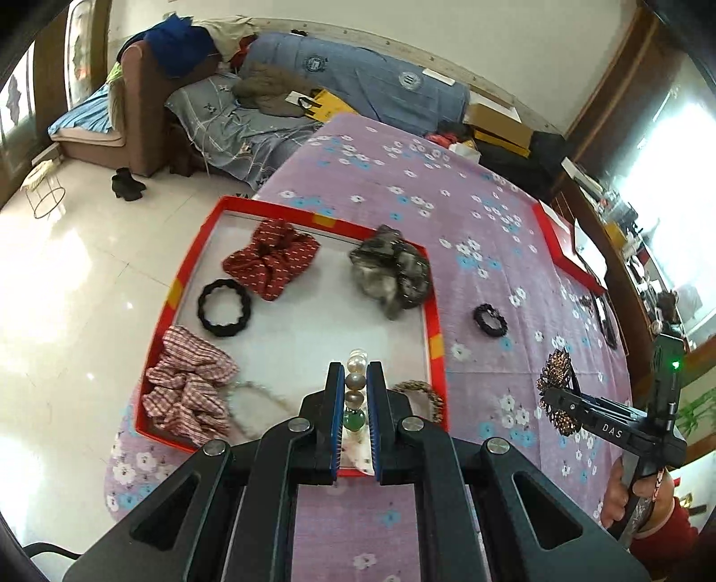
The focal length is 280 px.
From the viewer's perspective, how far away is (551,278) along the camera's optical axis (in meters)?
0.483

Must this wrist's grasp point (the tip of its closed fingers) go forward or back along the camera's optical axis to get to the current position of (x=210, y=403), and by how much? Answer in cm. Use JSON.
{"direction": "forward", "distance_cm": 3.9}

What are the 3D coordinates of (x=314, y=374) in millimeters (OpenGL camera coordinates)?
(-37, -67, -239)

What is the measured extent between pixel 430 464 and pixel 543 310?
476 mm

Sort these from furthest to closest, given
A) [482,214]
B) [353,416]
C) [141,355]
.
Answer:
[141,355] > [482,214] > [353,416]

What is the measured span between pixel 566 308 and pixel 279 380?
0.550m

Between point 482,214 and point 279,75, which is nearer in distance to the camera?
point 482,214

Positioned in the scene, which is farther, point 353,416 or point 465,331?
point 465,331

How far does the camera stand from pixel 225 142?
3.558 feet

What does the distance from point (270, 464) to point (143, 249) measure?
145.3 cm

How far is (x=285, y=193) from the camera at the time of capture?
1.172 feet

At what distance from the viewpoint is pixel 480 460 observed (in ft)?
0.213

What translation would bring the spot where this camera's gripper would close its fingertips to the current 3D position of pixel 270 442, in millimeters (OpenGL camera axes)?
(-25, -7, 60)

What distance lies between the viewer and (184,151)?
1.224m

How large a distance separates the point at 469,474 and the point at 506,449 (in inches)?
0.51

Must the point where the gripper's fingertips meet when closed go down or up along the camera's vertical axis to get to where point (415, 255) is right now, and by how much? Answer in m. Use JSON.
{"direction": "up", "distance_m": 0.081}

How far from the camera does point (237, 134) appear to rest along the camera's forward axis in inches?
42.01

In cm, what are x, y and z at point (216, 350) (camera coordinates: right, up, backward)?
(-11.2, -4.1, -19.9)

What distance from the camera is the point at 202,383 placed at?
6.97 inches

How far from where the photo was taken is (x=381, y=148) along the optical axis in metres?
0.534

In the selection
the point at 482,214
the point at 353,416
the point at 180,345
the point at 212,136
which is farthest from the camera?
the point at 212,136

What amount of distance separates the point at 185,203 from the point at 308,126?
79.4cm

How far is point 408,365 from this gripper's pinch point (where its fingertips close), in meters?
0.159

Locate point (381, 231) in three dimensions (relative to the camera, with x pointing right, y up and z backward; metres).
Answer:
(0.028, 0.075, -0.298)

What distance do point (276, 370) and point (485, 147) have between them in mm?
1393

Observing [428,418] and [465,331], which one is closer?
[428,418]

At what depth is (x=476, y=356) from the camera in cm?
31.6
